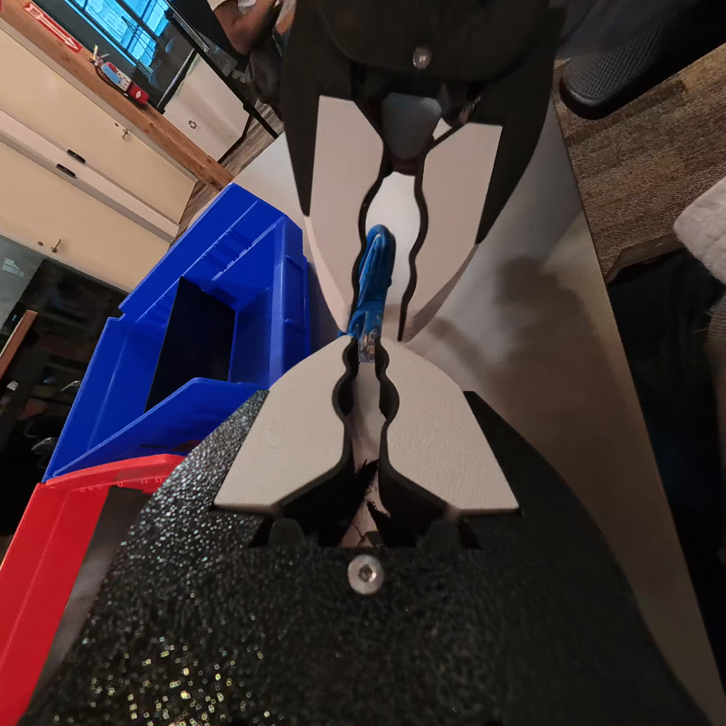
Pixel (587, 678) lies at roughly 0.040 metres from the camera.
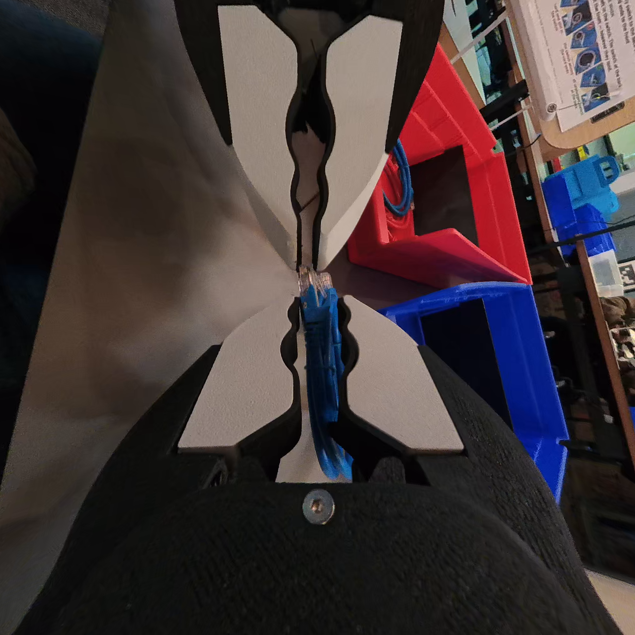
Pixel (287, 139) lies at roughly 0.106 metres from the camera.
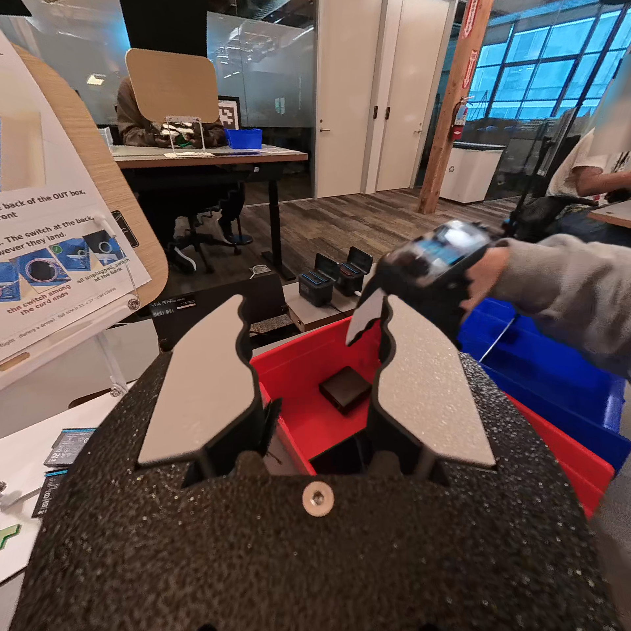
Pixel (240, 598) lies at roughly 0.039 metres from the camera.
